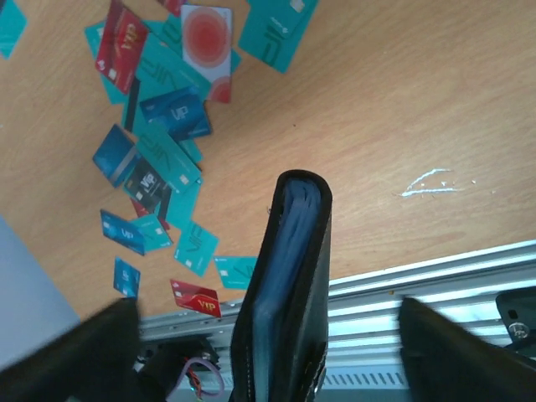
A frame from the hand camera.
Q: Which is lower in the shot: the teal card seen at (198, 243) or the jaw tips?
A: The jaw tips
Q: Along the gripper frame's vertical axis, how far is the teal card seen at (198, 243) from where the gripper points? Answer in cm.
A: down 17.6
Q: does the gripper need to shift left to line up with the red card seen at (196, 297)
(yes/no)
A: Yes
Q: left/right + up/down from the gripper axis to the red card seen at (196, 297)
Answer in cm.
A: left 10.9 and down 28.2
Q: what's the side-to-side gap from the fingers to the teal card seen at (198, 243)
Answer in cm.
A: left 9.5
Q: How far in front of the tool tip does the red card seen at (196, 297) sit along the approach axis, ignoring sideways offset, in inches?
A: 12.3
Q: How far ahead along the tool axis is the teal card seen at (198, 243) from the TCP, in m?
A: 0.303
